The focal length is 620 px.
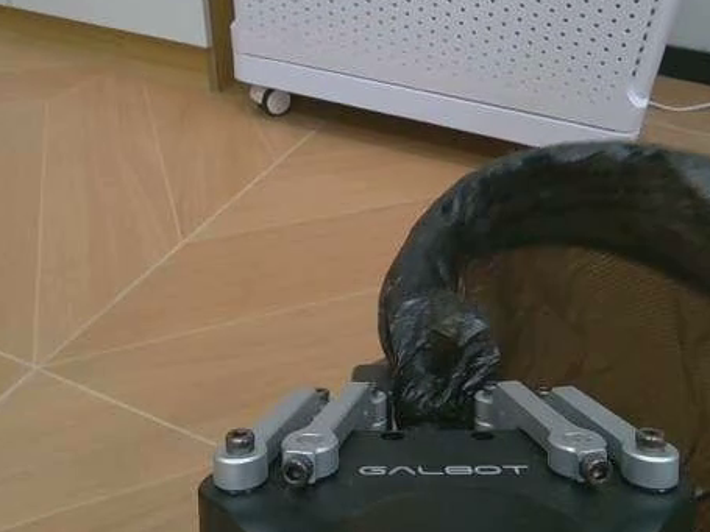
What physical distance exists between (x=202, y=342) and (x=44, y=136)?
0.457 metres

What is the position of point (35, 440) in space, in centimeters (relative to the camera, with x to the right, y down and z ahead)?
(-23.8, 13.0, 47.7)

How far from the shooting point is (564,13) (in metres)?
0.646

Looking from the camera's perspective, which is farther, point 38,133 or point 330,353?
point 38,133

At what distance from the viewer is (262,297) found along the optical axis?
605 millimetres

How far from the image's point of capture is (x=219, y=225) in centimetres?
69.1

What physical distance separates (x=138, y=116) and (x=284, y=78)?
0.728 ft

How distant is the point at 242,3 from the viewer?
804 mm

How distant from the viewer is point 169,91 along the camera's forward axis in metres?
0.957

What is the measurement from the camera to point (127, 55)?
1041mm

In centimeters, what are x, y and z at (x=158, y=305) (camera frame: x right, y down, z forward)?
(-18.4, 3.6, 59.1)

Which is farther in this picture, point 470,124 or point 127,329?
point 470,124

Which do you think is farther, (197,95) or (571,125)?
(197,95)

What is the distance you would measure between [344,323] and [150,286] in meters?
0.194

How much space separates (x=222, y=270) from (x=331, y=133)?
322 mm

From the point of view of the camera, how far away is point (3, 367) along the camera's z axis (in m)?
0.529

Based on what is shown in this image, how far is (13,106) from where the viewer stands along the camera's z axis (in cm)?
89.6
